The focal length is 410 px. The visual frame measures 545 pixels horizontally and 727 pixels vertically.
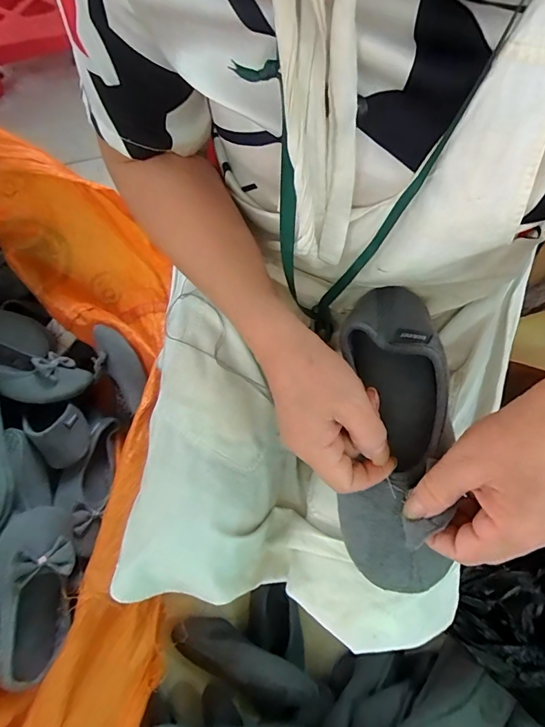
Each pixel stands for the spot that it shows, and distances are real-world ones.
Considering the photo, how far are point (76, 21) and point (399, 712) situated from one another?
2.703 ft

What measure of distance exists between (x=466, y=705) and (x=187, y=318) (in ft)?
2.06

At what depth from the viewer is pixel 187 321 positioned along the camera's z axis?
0.41 m

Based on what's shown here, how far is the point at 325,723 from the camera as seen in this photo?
60.5cm

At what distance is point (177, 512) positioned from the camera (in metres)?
0.34

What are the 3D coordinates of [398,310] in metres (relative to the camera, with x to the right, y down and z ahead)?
(0.109, -0.046, 0.355)

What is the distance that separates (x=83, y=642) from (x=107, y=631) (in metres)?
0.03

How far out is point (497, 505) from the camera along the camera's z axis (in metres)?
0.24

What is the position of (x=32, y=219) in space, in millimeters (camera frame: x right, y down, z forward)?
(-458, -274, 784)

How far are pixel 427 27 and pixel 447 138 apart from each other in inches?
1.86

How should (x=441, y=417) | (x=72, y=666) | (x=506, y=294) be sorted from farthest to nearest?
1. (x=72, y=666)
2. (x=506, y=294)
3. (x=441, y=417)

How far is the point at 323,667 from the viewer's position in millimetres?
675

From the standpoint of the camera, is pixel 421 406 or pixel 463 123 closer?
pixel 463 123

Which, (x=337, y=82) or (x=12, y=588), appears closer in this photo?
(x=337, y=82)

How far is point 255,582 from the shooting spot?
15.27 inches

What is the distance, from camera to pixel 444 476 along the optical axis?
26.1 cm

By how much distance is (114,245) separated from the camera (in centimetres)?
75.5

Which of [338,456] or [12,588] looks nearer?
[338,456]

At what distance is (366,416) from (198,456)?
15.7 cm

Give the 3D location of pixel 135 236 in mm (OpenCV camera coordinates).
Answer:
(-244, -225, 732)

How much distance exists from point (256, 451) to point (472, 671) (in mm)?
487

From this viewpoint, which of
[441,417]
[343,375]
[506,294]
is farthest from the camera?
[506,294]

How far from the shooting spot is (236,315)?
0.30m
